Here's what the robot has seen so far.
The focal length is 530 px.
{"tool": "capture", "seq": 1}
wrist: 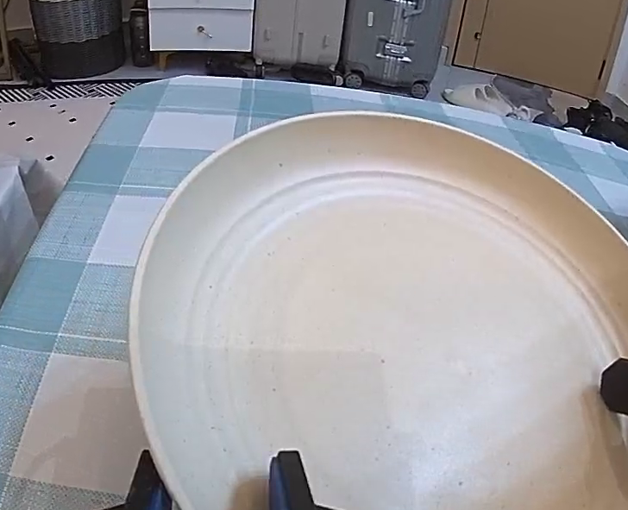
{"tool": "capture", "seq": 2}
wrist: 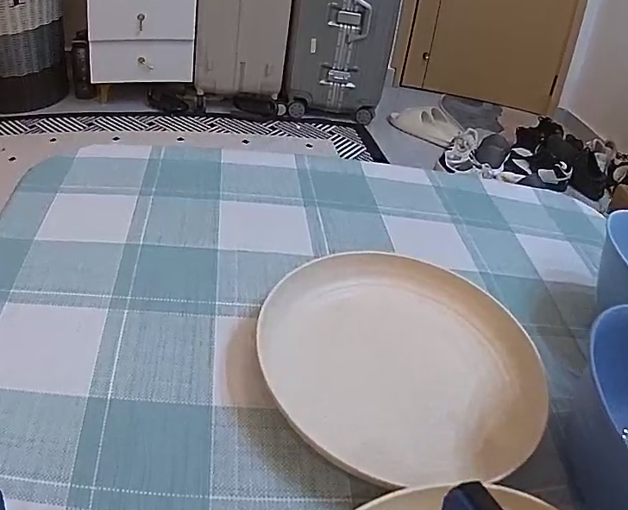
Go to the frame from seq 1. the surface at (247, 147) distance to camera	0.20m
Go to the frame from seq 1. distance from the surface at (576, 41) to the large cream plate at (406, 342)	3.48m
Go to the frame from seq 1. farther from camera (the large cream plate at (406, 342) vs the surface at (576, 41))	the surface at (576, 41)
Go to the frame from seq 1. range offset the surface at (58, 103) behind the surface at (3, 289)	1.34m
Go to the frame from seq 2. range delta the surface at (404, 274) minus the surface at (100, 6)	-1.40m
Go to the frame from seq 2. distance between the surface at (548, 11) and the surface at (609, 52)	0.45m
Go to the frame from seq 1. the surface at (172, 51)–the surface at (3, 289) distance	1.94m
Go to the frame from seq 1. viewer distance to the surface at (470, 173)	0.24m
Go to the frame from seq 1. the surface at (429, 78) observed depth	2.36m
